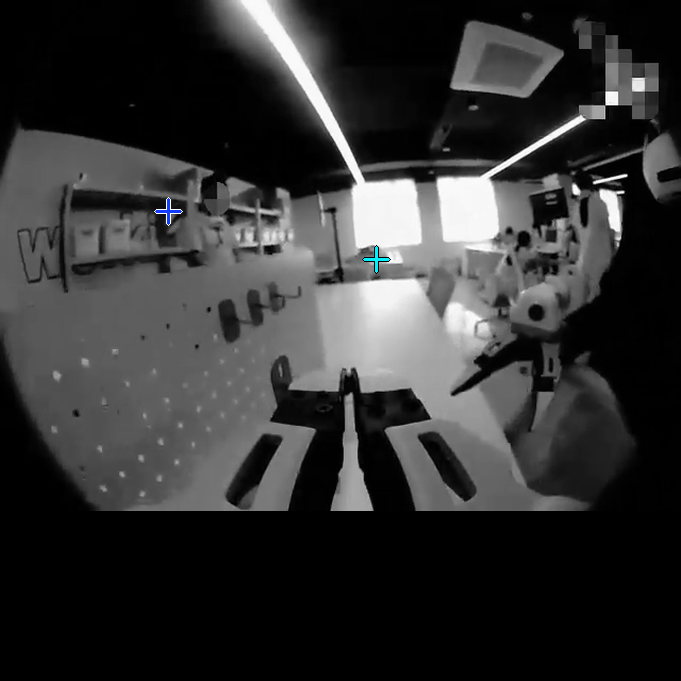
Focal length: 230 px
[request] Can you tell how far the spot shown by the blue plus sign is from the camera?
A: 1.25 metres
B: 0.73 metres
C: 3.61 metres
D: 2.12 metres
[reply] D
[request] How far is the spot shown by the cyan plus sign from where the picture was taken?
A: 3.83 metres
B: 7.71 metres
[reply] A
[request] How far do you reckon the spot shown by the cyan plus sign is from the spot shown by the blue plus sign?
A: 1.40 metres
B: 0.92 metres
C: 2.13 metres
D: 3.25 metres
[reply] D
